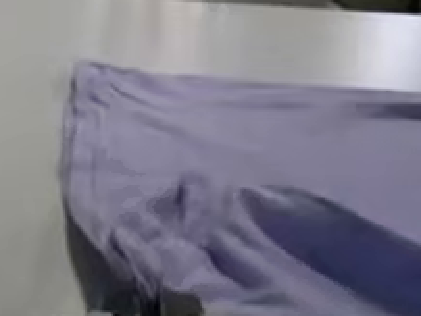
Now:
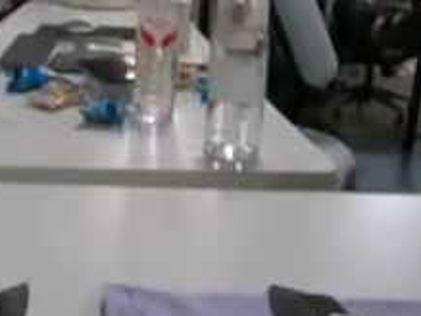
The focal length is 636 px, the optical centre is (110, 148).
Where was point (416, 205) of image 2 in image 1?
[403, 22]
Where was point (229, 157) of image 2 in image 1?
out of view
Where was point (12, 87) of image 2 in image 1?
out of view
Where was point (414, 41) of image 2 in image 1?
out of view
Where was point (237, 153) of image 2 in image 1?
out of view
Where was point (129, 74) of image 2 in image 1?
out of view
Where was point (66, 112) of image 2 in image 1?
out of view
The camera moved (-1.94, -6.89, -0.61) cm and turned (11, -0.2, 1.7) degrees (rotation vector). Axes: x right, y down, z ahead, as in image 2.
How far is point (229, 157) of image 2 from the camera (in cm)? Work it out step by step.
Same point in image 1: out of view, so can't triangulate
Depth by eye ≈ 75.1 cm
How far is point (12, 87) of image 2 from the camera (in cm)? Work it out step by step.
Same point in image 1: out of view, so can't triangulate
Depth by eye ≈ 104.7 cm
